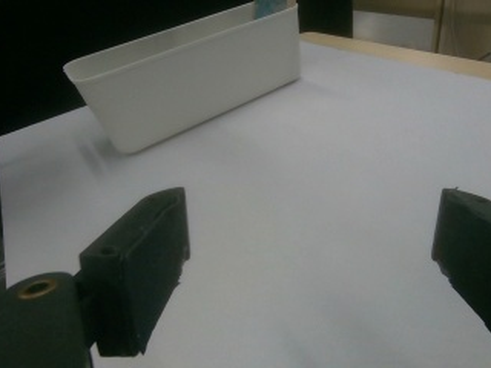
### the depth at the white bin at 161,82?
355 mm

### How long is the white bin at 161,82 please?
255 mm

